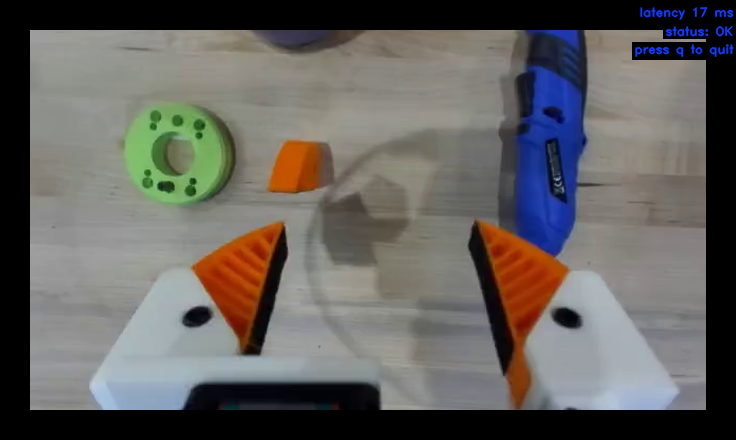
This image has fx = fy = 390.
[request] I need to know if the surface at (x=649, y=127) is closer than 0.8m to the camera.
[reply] yes
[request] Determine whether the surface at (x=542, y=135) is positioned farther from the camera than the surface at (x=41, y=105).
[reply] no
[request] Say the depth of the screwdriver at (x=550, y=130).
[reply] 0.303m
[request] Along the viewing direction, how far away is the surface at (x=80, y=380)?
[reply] 0.379m
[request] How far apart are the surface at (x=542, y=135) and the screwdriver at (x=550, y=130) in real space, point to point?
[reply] 0.006m
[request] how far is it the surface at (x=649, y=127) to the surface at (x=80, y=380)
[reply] 0.584m
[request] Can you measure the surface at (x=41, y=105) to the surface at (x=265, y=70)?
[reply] 0.210m
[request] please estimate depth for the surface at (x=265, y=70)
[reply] 0.345m
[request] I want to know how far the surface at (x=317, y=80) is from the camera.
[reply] 0.344m
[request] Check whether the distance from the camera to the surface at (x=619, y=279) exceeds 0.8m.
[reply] no
